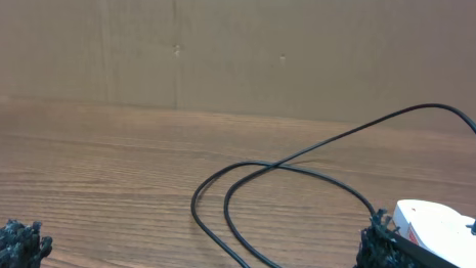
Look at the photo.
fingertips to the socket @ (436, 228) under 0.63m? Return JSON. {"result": true}
